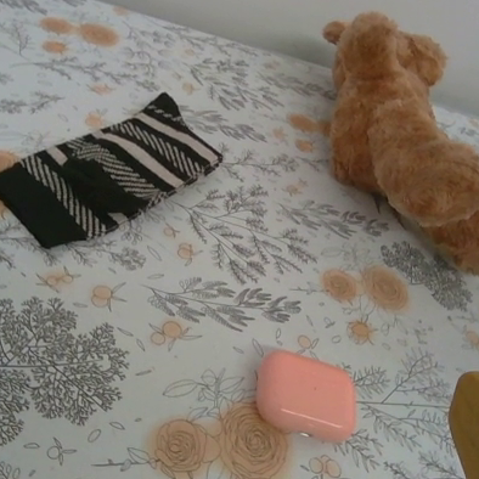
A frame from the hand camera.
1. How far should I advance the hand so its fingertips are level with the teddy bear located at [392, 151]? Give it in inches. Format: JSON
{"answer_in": 11.0}
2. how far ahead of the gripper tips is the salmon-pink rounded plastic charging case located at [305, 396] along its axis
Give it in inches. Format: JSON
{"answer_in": 5.2}
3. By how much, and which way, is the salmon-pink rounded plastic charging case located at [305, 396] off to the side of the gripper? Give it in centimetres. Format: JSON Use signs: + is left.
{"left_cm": -5.2}
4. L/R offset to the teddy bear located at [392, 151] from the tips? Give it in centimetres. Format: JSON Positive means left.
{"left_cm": -13.4}
